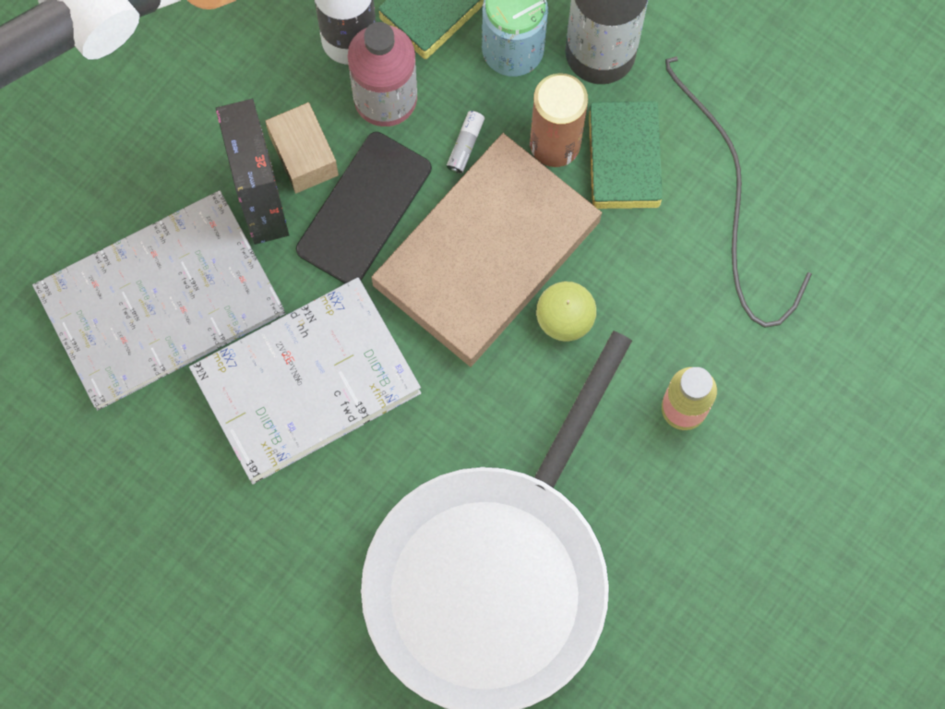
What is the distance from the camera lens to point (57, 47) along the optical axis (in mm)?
1637

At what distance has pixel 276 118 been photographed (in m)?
2.010

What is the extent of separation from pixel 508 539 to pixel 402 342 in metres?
0.232

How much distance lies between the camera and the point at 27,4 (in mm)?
2090

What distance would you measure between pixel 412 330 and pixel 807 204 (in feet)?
1.428

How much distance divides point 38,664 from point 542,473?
53.1cm

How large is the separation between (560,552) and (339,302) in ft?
1.111

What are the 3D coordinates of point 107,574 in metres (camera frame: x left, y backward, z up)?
(0.364, -1.936, -0.219)

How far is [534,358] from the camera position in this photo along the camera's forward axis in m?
1.993

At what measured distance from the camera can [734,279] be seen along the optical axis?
79.21 inches

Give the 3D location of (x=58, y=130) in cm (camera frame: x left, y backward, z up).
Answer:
(43.7, -205.4, 23.7)

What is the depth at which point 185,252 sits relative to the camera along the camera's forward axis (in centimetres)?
200.4

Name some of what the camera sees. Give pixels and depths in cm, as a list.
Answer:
- bottle (688, 398): 188.3 cm
- book (159, 300): 199.1 cm

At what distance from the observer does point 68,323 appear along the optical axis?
1985mm

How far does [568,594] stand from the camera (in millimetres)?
1929
